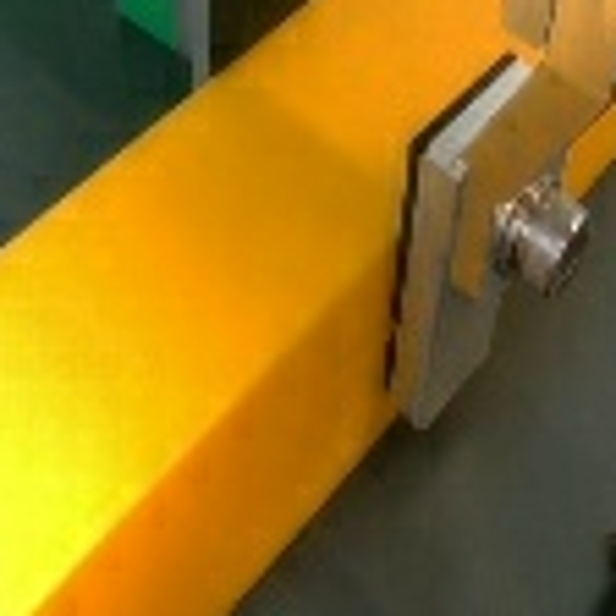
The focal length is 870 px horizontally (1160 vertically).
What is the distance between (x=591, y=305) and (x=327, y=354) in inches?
2.75

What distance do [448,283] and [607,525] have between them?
4.8 centimetres

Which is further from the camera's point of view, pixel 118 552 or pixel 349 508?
pixel 349 508

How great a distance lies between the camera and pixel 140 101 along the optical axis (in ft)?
0.636

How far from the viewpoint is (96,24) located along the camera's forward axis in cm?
20.9

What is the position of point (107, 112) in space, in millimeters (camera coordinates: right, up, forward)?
(-44, 32, 192)

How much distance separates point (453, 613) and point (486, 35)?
0.068 metres

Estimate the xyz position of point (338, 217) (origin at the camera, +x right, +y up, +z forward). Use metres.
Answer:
(0.004, 0.009, 0.120)

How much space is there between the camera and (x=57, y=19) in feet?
0.690

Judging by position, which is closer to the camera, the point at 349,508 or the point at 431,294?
the point at 431,294

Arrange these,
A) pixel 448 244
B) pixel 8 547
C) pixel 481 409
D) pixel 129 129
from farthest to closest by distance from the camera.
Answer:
pixel 129 129, pixel 481 409, pixel 448 244, pixel 8 547

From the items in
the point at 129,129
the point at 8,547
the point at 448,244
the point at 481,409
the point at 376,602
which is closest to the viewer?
the point at 8,547

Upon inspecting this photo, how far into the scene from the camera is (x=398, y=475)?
14.4 cm

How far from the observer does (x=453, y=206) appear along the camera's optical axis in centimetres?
10.7

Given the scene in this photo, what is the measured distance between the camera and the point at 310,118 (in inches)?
5.12

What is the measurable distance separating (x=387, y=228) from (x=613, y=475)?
56mm

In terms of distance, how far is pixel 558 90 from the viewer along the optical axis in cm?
11.2

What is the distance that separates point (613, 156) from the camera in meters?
0.183

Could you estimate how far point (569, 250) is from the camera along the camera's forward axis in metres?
0.113

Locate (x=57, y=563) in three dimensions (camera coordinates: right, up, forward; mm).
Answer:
(-27, -20, 89)

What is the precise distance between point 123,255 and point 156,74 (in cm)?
9.3

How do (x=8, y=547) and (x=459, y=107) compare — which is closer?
(x=8, y=547)

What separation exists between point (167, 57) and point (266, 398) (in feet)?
0.364
